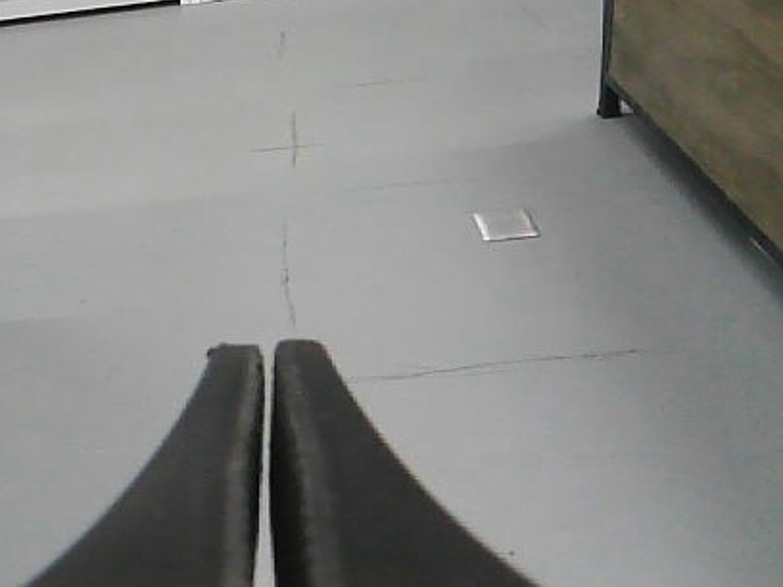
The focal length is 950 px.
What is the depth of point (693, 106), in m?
1.861
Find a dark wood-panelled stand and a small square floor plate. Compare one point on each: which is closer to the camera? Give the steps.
Dark wood-panelled stand: pixel (739, 48), depth ≈ 164.1 cm
Small square floor plate: pixel (505, 225), depth ≈ 200.3 cm
Depths: 164.1 < 200.3
Closer to the camera: dark wood-panelled stand
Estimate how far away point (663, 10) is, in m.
1.955
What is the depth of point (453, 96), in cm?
268.3
